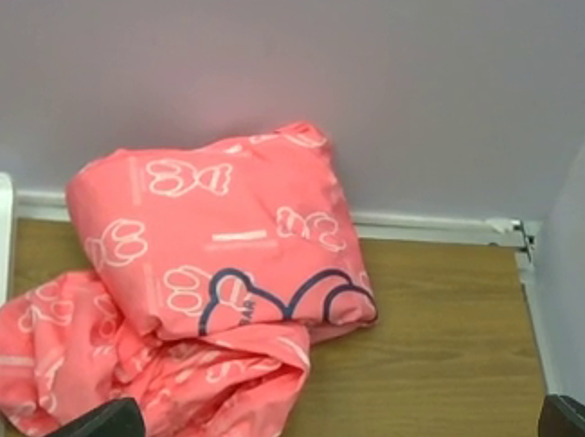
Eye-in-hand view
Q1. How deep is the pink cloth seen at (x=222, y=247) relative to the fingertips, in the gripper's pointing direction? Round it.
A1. 32cm or so.

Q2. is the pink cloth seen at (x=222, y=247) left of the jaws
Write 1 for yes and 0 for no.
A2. 1

